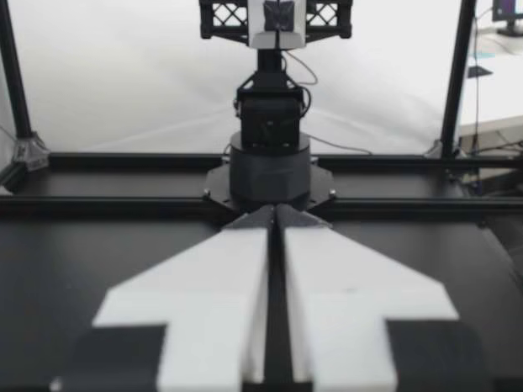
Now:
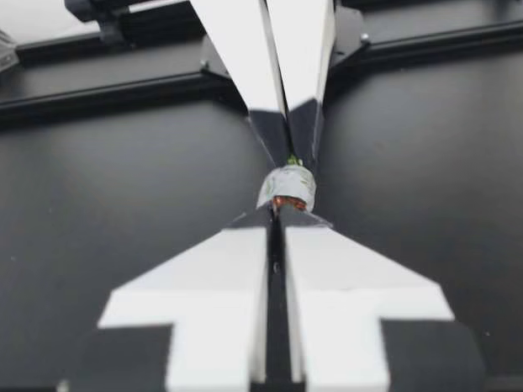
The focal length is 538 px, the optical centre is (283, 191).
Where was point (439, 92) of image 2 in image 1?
[384, 243]
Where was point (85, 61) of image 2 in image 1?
[104, 175]
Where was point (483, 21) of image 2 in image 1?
[425, 195]
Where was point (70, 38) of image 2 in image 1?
[95, 154]
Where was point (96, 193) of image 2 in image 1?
[105, 280]
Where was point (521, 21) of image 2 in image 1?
[452, 199]
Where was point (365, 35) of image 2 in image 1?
[333, 191]
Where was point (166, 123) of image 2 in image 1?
[168, 234]
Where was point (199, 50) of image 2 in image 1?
[203, 184]
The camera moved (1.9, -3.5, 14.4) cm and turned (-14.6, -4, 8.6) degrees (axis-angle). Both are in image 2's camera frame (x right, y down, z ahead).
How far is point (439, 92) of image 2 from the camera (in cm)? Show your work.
Match in image 1: (384, 243)
Lens distortion: small
Without the rotation = (384, 243) rotated by (14.6, 4, -8.6) degrees = (421, 86)
Parallax in x = 421 - 439 = -18 px
Pixels from centre = 421 - 283 = 138 px
Depth = (focal length · move right - pixels from centre · move ahead) / parallax = (538 · 1.9 - 138 · 14.4) / (-18) = (1022.2 - 1987.2) / (-18) = -965 / (-18) = 53.6 cm
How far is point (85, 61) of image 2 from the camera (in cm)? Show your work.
Match in image 1: (104, 175)
Lens distortion: small
Without the rotation = (104, 175) rotated by (14.6, 4, -8.6) degrees = (129, 61)
Parallax in x = 129 - 85 = 44 px
Pixels from centre = 129 - 283 = -154 px
Depth = (focal length · move right - pixels from centre · move ahead) / parallax = (538 · 1.9 - (-154) · 14.4) / 44 = (1022.2 - (-2217.6)) / 44 = 3239.8 / 44 = 73.6 cm
